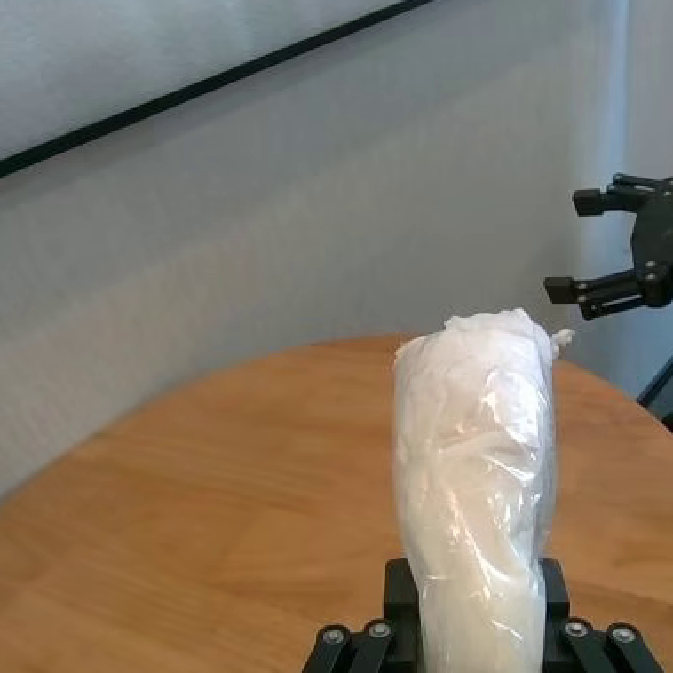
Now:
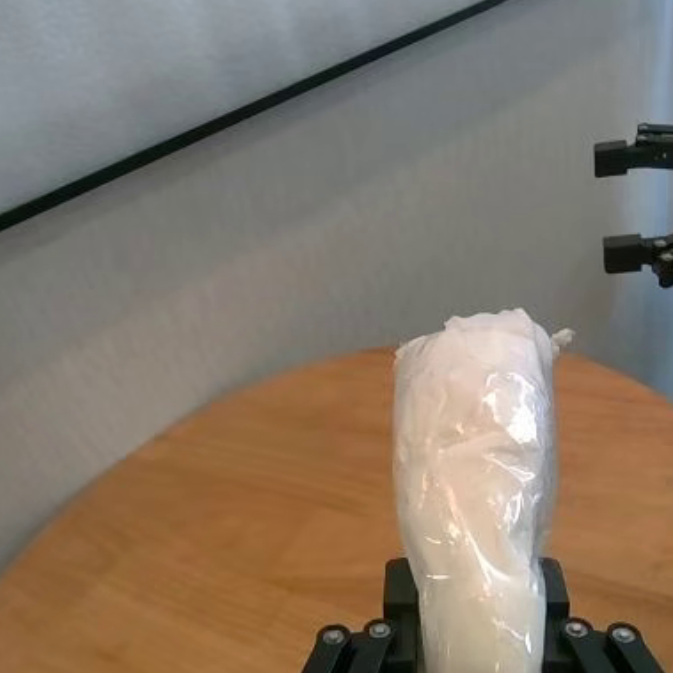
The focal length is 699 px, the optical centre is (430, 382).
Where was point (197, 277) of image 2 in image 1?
[138, 266]
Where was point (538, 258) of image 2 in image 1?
[494, 252]
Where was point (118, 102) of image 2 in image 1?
[49, 76]
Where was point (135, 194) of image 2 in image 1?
[70, 176]
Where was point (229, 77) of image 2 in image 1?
[172, 54]
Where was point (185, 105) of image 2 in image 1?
[124, 83]
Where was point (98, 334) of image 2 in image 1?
[29, 325]
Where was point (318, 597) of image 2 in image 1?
[266, 602]
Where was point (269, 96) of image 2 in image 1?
[214, 77]
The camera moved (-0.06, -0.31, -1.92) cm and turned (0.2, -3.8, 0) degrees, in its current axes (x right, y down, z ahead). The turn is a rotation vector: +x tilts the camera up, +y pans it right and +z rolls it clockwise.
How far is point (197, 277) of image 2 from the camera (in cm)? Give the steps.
Same point in image 1: (138, 266)
Lens distortion: small
Without the rotation = (138, 266) rotated by (-0.2, 3.8, 0) degrees = (191, 271)
Disparity in x = 191 - 197 = -6 px, too small to triangulate
Depth: about 68.0 cm
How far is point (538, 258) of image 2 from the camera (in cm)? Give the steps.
Same point in image 1: (494, 252)
Lens distortion: small
Without the rotation = (494, 252) rotated by (-0.2, 3.8, 0) degrees = (541, 253)
Disparity in y = 253 - 258 = -5 px, too small to triangulate
Depth: about 107.7 cm
